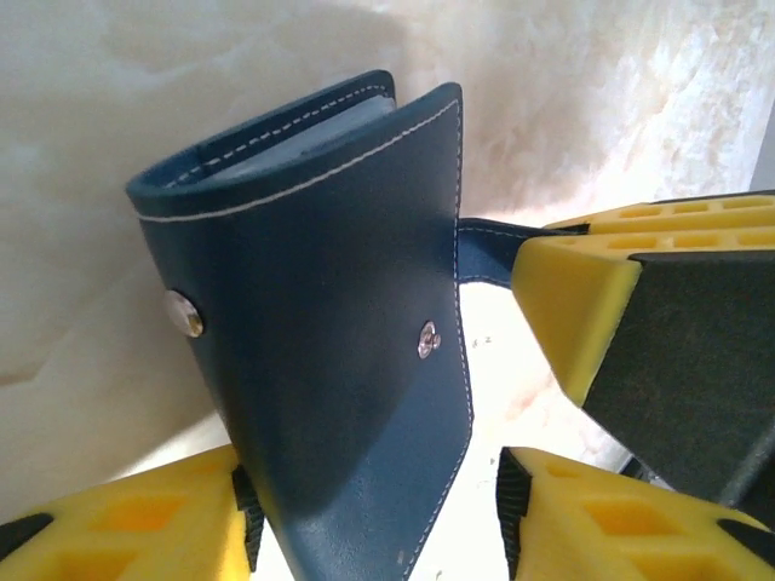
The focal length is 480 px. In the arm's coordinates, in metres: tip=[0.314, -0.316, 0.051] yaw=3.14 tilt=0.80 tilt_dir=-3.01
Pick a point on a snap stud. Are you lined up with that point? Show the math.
Snap stud: at (426, 341)
Where the gripper would land if lowered straight down: (376, 463)
Error right in the picture ~ 0.021 m
Error up in the picture ~ 0.018 m
Picture right, in the arm's axes = (cos(yaw), sin(yaw)) = (cos(3.14), sin(3.14)) = (-1.000, 0.002)
Picture up, in the arm's axes = (-sin(yaw), cos(yaw)) = (-0.002, -1.000)
Move = error right * picture right + error up * picture up = 0.021 * (-1.000, 0.002) + 0.018 * (-0.002, -1.000) = (-0.021, -0.018) m
New position = tip + move = (0.314, -0.316) + (-0.021, -0.018) = (0.293, -0.334) m
Length of the move = sqrt((-0.021)**2 + (-0.018)**2) = 0.028 m
Lined up (within 0.02 m)? 0.028 >= 0.02, so no
